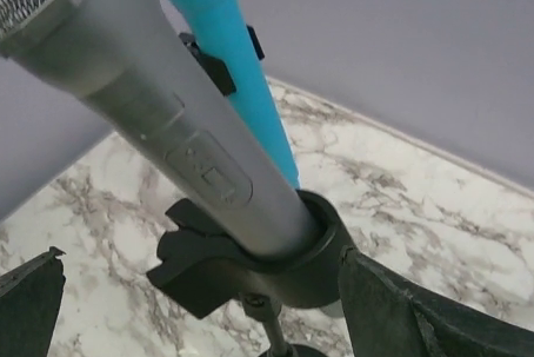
How much do the fingers need to go left or right to get in line with the clip at (249, 263)?
Right by 2.0 cm

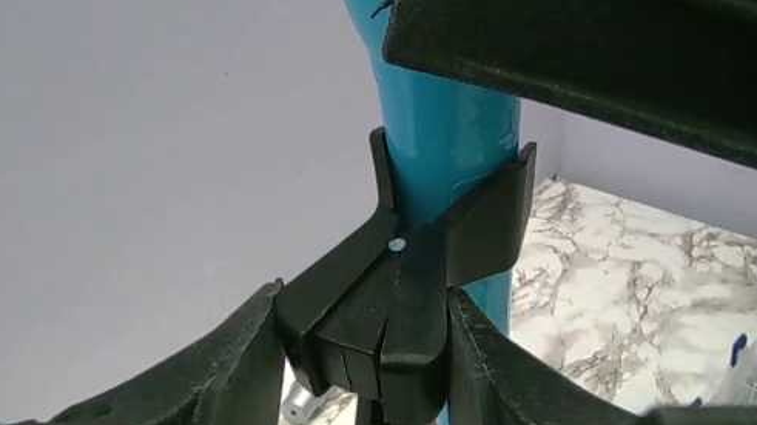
How much do the fingers need to go left or right to get in line with the black stand at (386, 313)?
Right by 0.5 cm

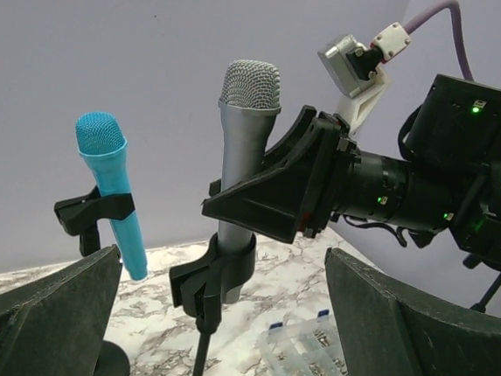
How much do the fingers need to go left or right to get in line with the microphone at (244, 157)?
Right by 1.3 cm

